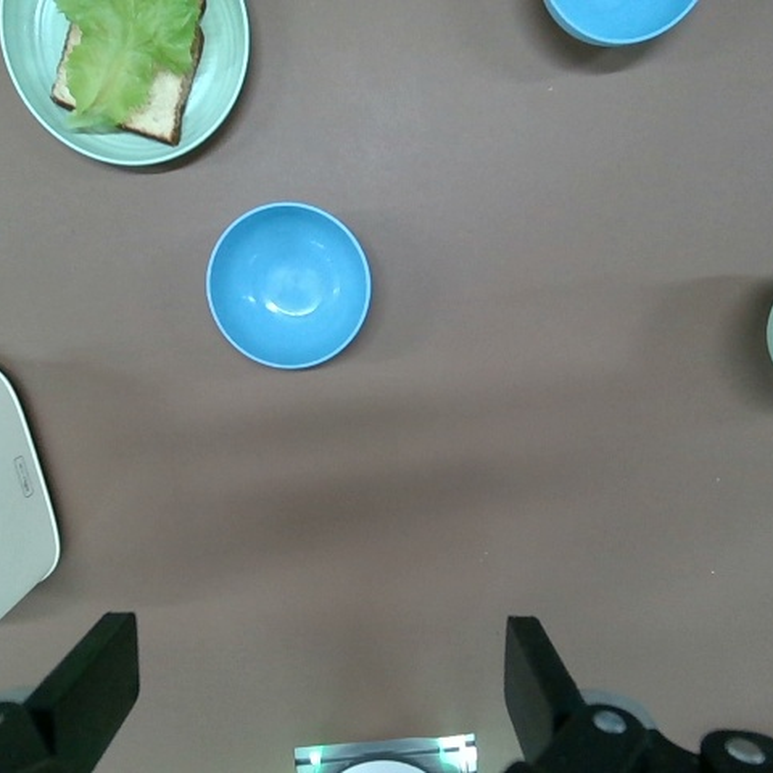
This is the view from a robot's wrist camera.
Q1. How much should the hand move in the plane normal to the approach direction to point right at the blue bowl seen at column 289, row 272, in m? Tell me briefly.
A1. Go 0.056 m to the left and 0.134 m up.

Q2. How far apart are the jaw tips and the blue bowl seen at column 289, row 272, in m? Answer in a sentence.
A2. The straight-line distance between the gripper tips and the blue bowl seen at column 289, row 272 is 0.422 m.

